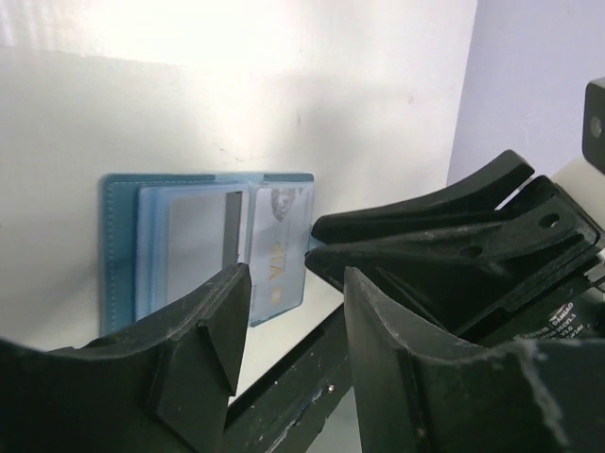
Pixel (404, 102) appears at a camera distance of 41.4 centimetres.
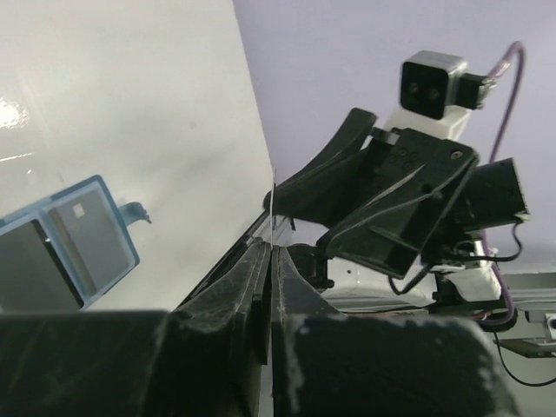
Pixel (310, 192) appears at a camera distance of 24.9 centimetres.
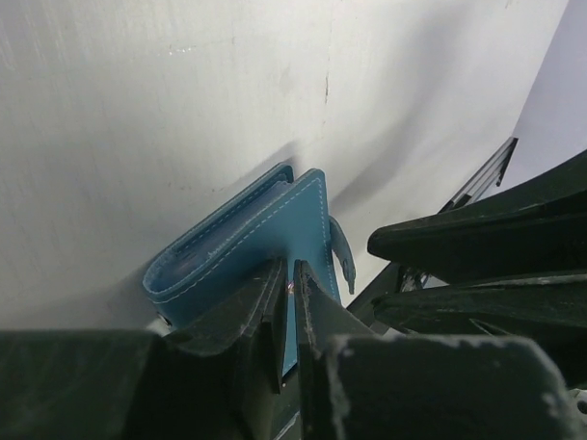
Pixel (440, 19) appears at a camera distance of 21.0 centimetres.
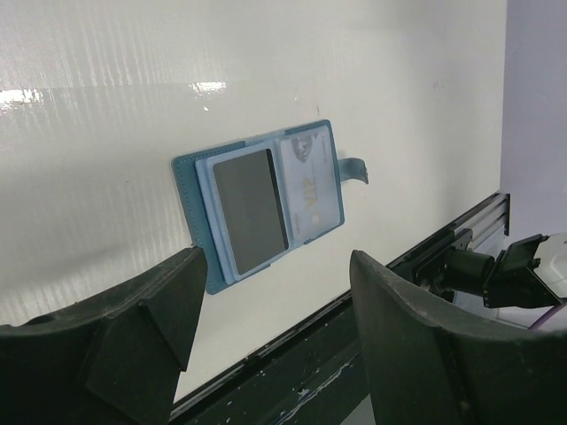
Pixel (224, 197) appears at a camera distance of 24.5 centimetres.
